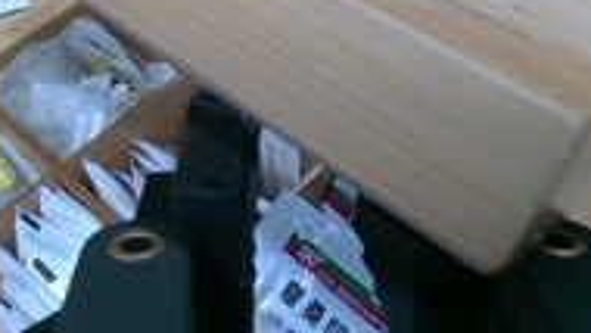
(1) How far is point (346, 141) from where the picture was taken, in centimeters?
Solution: 7.0 centimeters.
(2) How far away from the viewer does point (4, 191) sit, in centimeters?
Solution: 24.7 centimeters.
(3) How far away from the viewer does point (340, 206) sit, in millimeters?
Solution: 229 millimeters.
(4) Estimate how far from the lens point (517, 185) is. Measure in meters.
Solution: 0.063 meters.
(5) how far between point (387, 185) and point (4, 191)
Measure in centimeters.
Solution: 21.3 centimeters.
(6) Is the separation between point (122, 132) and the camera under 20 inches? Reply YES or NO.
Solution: YES.
